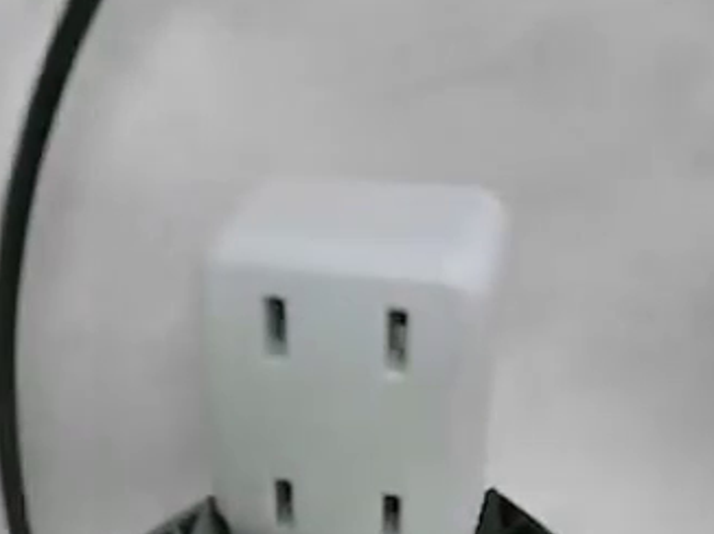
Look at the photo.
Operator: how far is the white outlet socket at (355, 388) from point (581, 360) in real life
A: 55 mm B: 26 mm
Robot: A
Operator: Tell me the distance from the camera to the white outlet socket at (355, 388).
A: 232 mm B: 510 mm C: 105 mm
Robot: C
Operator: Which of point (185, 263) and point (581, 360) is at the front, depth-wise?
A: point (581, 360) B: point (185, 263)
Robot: B
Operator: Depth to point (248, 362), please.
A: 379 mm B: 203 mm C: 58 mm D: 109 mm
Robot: D
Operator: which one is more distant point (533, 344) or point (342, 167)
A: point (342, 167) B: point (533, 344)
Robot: B
